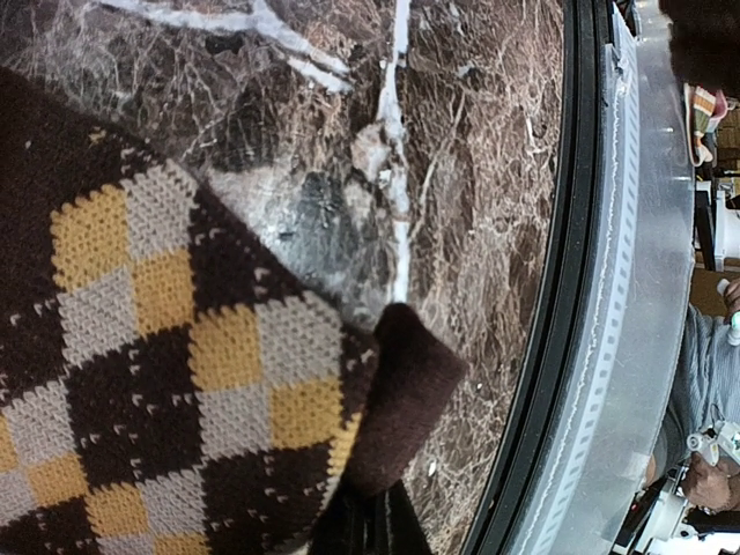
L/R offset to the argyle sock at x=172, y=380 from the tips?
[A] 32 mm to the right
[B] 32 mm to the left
B
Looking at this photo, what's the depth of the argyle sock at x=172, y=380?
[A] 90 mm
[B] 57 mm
B
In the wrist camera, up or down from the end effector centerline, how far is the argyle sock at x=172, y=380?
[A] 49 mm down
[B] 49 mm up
B
